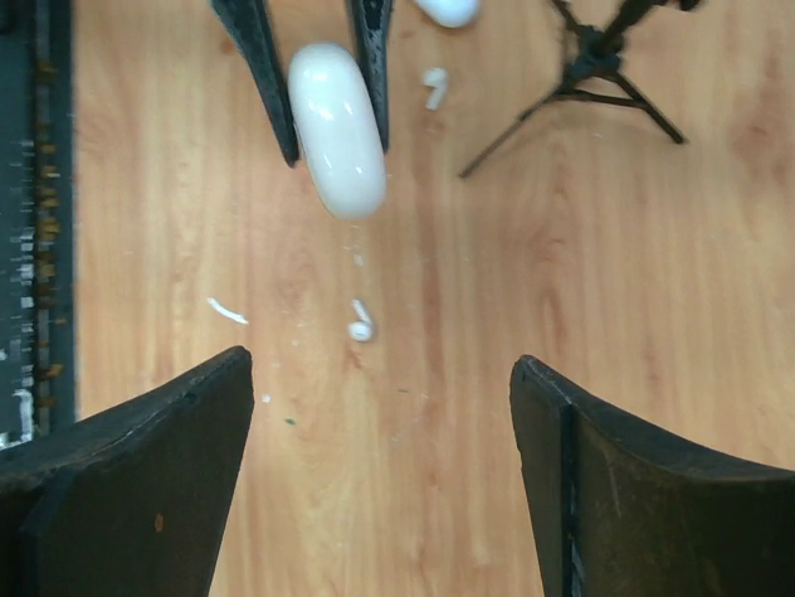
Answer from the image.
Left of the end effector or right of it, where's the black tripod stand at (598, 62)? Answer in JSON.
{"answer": "right"}
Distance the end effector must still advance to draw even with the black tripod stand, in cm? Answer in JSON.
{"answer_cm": 27.9}
